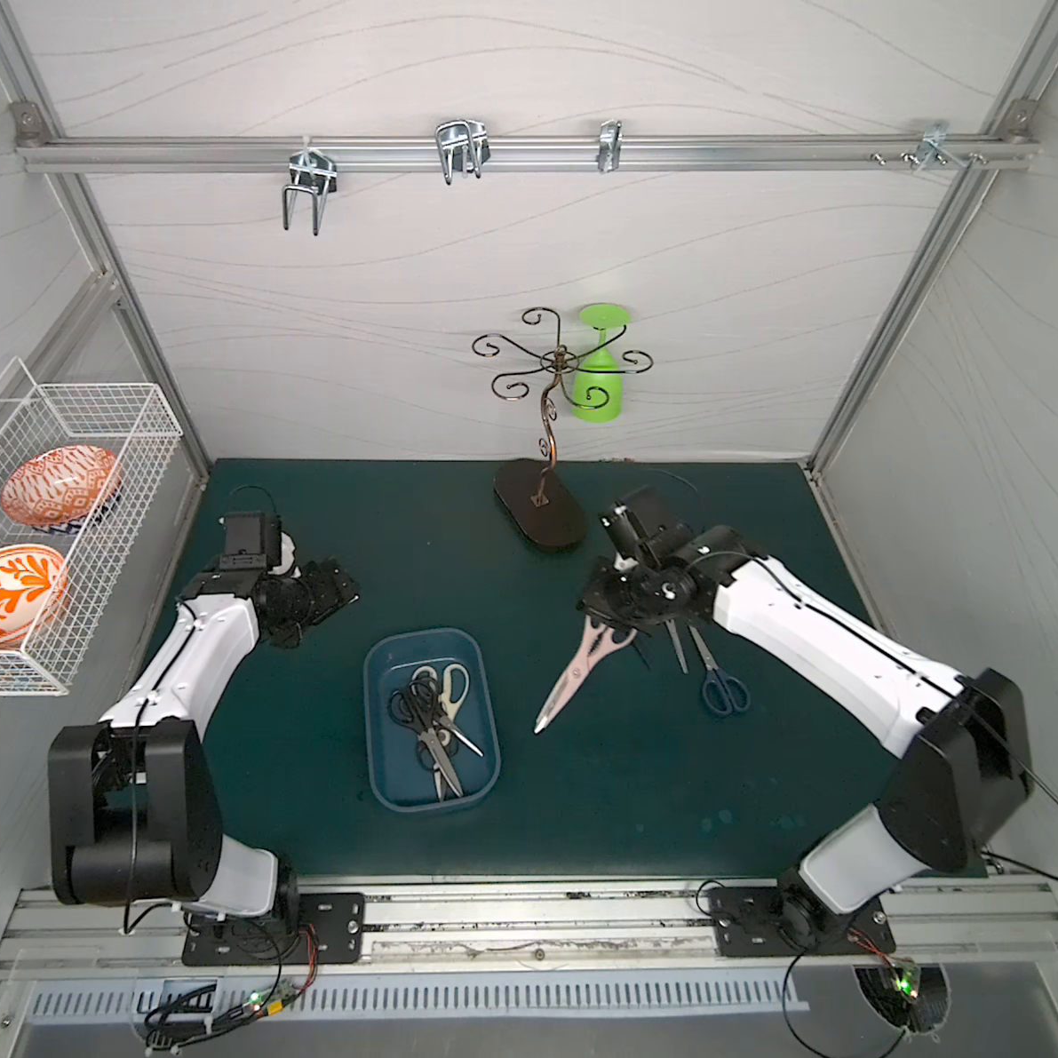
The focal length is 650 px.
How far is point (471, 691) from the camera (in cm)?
93.4
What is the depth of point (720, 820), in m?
0.83
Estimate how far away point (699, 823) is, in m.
0.83
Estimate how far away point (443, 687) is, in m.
0.93
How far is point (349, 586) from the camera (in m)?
0.82
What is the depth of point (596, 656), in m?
0.83
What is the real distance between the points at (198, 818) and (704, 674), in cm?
72.4
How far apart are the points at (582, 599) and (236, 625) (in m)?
0.37
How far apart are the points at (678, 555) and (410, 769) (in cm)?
48.8
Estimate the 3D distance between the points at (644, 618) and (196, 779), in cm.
45.4
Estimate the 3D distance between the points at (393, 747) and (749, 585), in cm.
54.4
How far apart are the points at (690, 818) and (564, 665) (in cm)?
25.9
